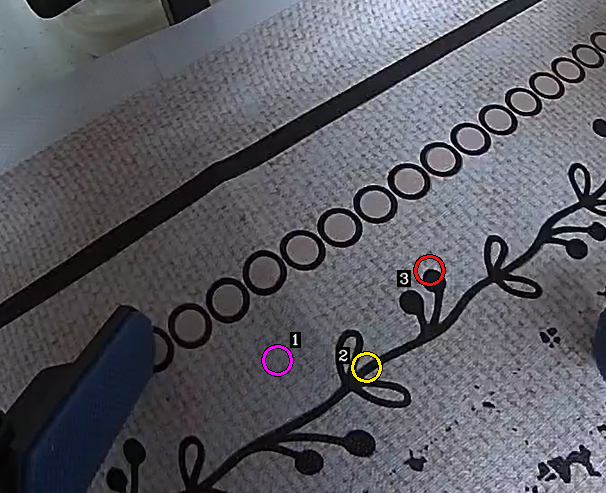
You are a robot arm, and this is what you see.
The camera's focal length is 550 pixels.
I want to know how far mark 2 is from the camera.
11.7 centimetres

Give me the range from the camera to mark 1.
12.0 centimetres

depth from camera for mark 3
12.6 centimetres

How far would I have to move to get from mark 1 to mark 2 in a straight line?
2.0 centimetres

